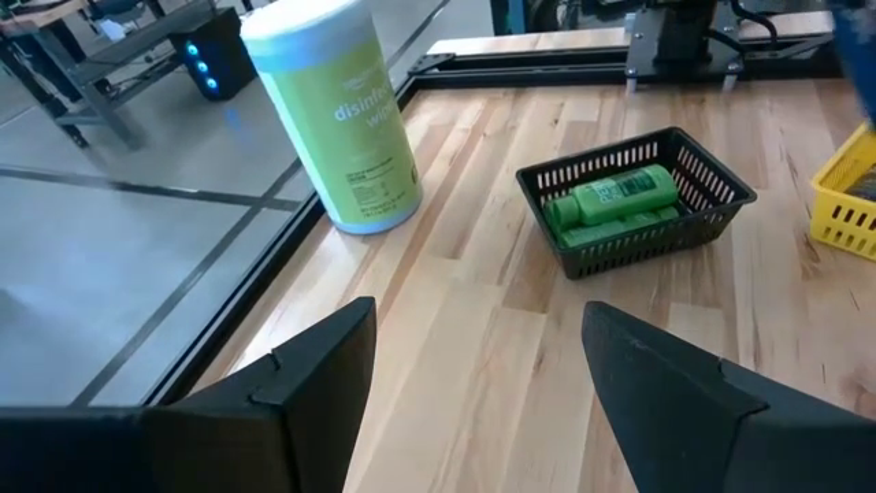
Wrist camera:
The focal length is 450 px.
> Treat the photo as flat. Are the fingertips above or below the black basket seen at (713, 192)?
Below
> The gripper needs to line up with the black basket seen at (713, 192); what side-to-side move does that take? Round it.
Right: 21 cm
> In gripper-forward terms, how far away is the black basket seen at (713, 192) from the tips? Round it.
26 cm
